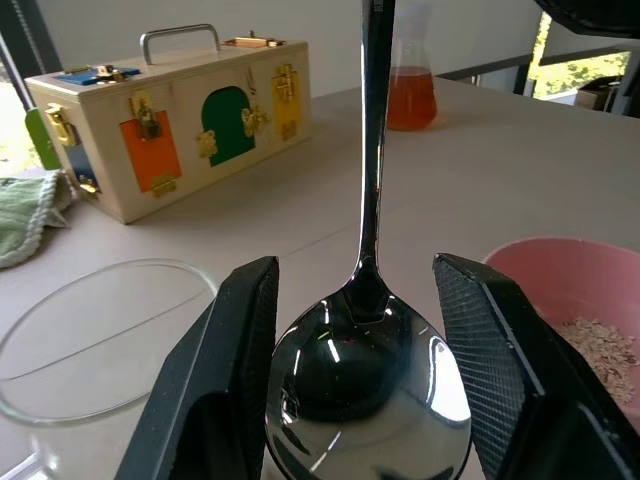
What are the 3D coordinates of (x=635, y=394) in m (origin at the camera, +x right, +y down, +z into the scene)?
(0.162, 0.079, 0.200)

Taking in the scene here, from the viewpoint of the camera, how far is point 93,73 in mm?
386

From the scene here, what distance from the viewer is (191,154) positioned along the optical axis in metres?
0.44

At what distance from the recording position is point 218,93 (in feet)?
1.43

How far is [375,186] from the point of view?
0.341ft

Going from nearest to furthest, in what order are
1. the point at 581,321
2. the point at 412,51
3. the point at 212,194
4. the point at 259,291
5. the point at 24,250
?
the point at 259,291
the point at 581,321
the point at 24,250
the point at 212,194
the point at 412,51

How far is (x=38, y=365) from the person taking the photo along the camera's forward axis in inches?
10.64

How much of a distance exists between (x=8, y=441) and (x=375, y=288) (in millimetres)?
249

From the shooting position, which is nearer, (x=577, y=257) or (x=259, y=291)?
(x=259, y=291)

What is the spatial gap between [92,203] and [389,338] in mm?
441

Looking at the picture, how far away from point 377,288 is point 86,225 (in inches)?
15.89

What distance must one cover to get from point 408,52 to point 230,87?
0.904ft

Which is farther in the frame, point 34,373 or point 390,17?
point 34,373

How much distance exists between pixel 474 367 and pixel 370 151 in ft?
0.18

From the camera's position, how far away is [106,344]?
0.930ft

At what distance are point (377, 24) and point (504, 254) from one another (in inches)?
7.58

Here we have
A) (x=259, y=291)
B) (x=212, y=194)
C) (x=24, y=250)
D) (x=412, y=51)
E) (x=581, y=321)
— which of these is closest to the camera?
(x=259, y=291)

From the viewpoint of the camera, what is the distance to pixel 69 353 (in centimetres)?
27.8

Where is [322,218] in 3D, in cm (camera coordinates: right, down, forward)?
(0.2, -2.4, 39.9)

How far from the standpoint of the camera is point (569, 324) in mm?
241

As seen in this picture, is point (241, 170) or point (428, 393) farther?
point (241, 170)

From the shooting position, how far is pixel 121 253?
0.37 meters

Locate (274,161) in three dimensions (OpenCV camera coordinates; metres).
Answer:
(-0.062, -0.108, 0.527)
